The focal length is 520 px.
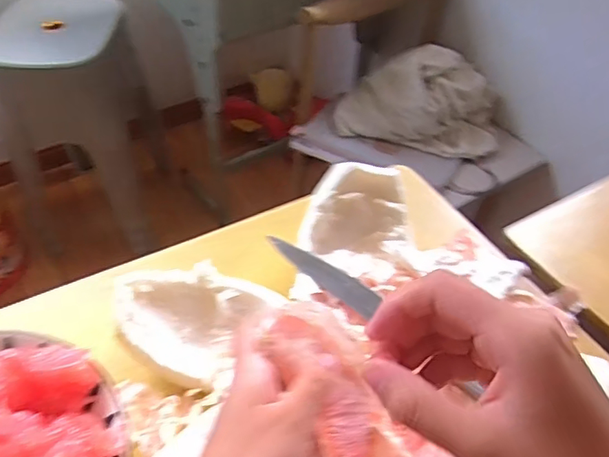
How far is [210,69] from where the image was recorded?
44.22 inches

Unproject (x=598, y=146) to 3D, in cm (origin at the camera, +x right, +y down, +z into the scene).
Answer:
(70.1, -19.5, 125.3)

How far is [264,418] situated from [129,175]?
45.46 inches

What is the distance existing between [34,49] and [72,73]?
0.09 meters

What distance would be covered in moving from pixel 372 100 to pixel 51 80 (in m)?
0.70

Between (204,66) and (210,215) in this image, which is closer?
(204,66)

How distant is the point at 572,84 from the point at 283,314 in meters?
1.26

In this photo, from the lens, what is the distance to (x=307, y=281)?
417mm

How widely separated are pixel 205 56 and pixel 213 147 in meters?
0.24

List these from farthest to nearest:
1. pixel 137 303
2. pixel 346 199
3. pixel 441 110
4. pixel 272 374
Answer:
pixel 441 110, pixel 346 199, pixel 137 303, pixel 272 374

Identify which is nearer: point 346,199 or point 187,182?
point 346,199

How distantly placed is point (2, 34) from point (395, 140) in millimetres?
859

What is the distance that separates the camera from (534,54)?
4.565 ft

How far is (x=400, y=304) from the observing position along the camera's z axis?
21.6 cm

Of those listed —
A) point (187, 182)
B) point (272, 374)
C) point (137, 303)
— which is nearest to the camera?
point (272, 374)

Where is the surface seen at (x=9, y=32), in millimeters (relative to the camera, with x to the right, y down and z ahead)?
(-621, -413, 1097)

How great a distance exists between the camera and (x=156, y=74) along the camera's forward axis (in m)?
1.61

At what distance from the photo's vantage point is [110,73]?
1163 millimetres

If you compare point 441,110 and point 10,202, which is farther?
point 10,202

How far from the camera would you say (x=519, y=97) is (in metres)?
1.48

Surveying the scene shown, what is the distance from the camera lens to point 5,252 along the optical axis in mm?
1292

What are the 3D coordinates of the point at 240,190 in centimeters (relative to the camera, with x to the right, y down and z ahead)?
(-20.2, -11.9, 165.5)

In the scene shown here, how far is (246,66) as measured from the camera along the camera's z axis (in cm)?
178.3
